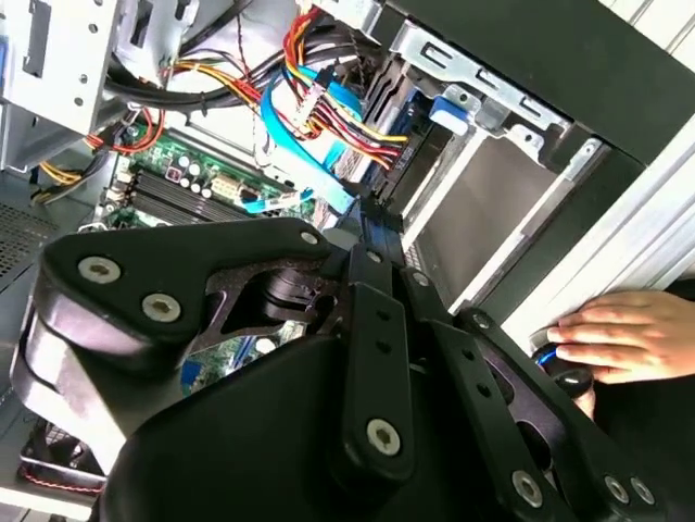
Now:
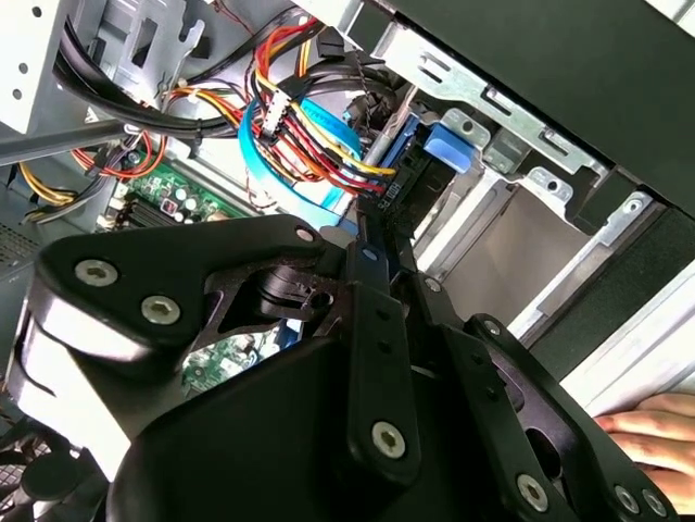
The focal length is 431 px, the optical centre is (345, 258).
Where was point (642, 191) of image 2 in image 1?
[594, 138]
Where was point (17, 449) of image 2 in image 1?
hidden
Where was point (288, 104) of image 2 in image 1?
[322, 94]
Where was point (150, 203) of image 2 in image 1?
[154, 173]
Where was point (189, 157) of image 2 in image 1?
[185, 124]
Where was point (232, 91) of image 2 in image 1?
[225, 60]
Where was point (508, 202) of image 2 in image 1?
hidden
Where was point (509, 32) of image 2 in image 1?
[497, 27]
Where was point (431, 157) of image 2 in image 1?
[434, 123]
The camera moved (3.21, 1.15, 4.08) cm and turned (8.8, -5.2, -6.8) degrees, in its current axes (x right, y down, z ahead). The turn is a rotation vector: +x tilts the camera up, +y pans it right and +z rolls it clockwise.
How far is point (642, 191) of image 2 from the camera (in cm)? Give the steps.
In image 1: (594, 138)
Lens distortion: small
Without the rotation = (594, 138) rotated by (-8.8, 5.2, 6.8) degrees = (651, 235)
Shift in y = 235 - 191 = 44 px
Pixels from centre = 235 - 258 = -23 px
Depth = (focal length × move down - pixels from centre × move ahead) / shift = (431 × 1.15 - (-23) × 4.08) / 44 = (495.65 - (-93.84)) / 44 = 589.49 / 44 = 13.4 cm
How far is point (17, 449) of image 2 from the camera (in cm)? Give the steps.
In image 1: hidden, so can't triangulate
Depth ≈ 33.7 cm
